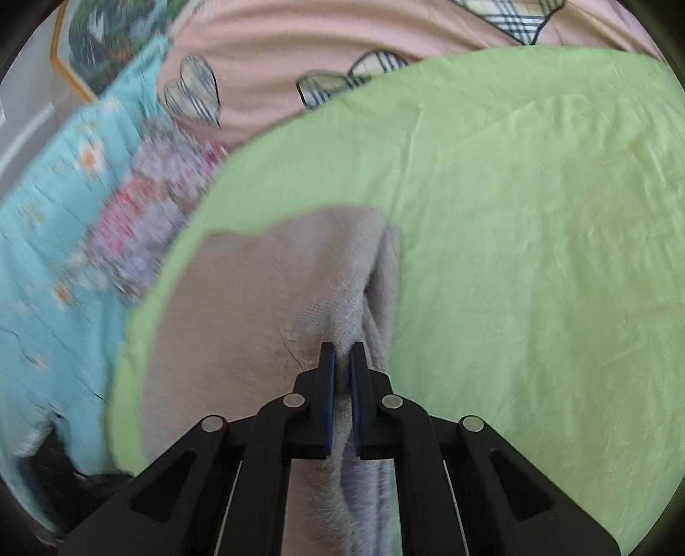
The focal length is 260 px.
Operator: How far apart are the spot at (x=184, y=461) and the spot at (x=348, y=103) in real space, point to point?
Robot: 0.406 m
Operator: How far apart are the spot at (x=214, y=117) and the spot at (x=385, y=352) in real space, point to point?
Robot: 0.549 m
Operator: How far apart are the spot at (x=346, y=376) and the spot at (x=316, y=283) in real space, point to point?
Robot: 0.051 m
Operator: Find the depth of the spot at (x=346, y=376).
Robot: 0.107 m
Operator: depth of the spot at (x=348, y=103)
Robot: 0.314 m
Operator: What's the z-distance of the spot at (x=316, y=283) from the camera?
Robot: 0.136 m
Operator: delta depth the spot at (x=253, y=169) vs the spot at (x=385, y=352)?
Robot: 0.255 m
